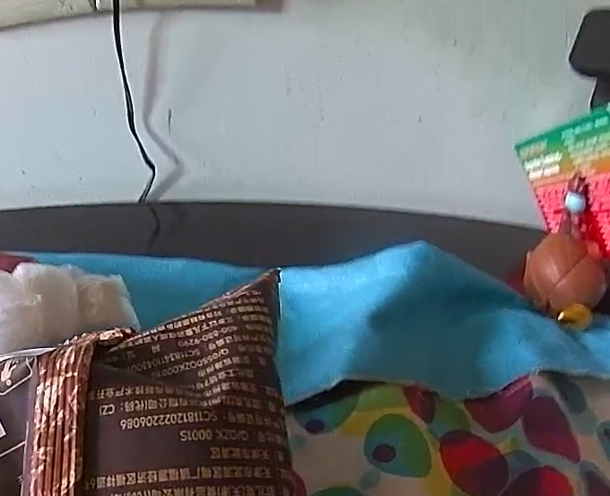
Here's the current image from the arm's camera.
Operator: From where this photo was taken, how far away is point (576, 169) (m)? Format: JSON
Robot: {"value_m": 0.269}
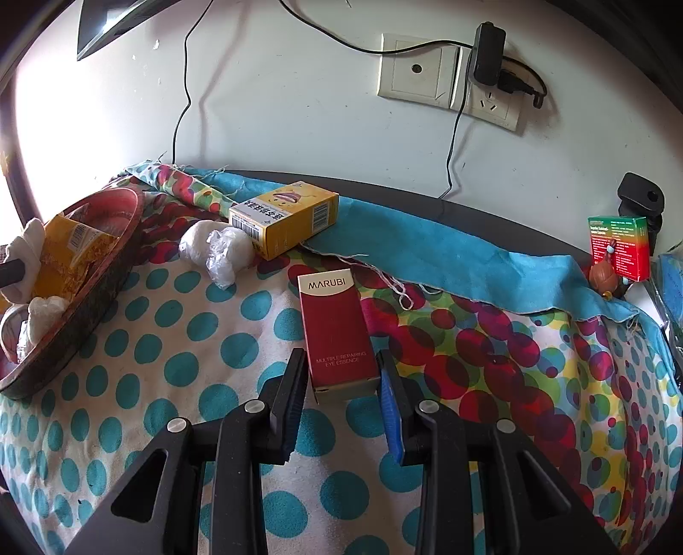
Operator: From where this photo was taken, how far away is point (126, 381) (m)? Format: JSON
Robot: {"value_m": 0.120}
